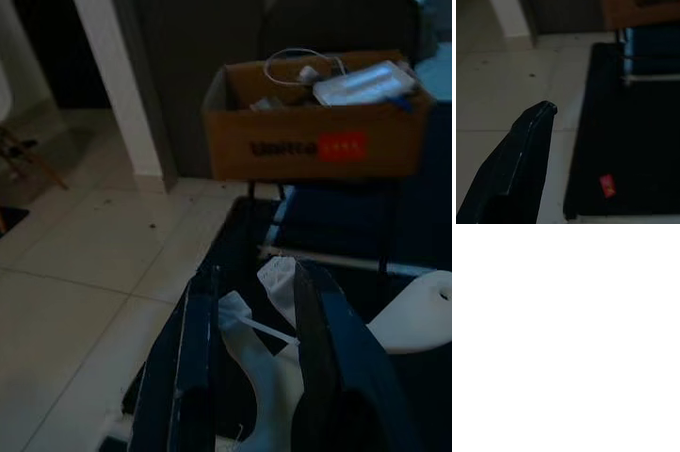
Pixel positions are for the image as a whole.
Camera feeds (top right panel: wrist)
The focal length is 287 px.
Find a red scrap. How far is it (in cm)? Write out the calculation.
Pixel: (608, 184)
Edge pixels: (604, 174), (611, 196)
Size in pixels = √((611 − 604)² + (196 − 174)²) = 23 px
Physical size ≈ 7.3 cm
Distance from the camera = focal length × physical size / size in pixels = 287 × 7.3 / 23 = 91.1 cm
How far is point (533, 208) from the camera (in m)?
0.081
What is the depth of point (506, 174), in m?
0.069
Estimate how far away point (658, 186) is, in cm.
89.7
